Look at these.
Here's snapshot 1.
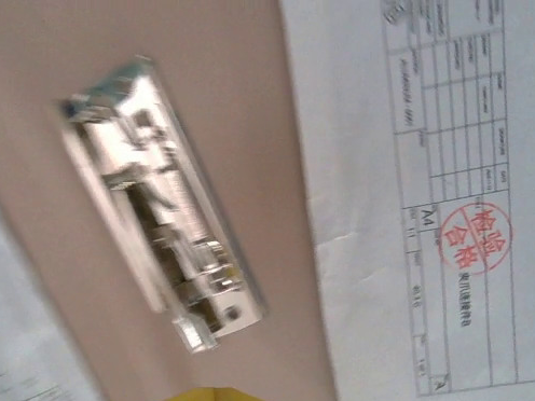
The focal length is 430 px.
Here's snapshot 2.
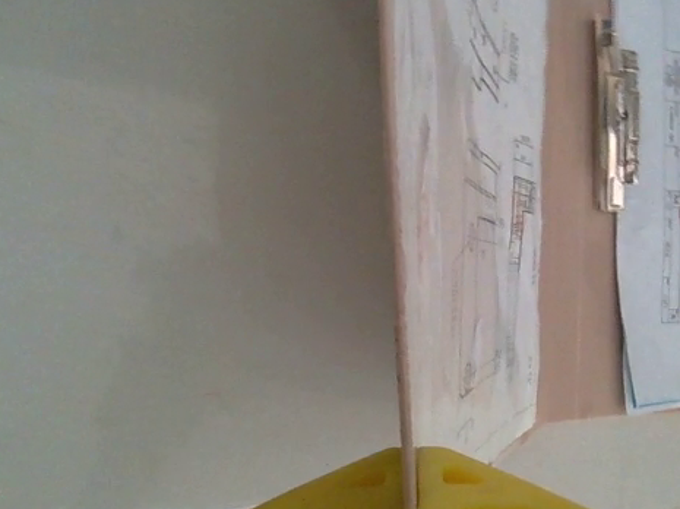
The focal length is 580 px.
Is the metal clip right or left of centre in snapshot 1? left
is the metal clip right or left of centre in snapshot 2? right
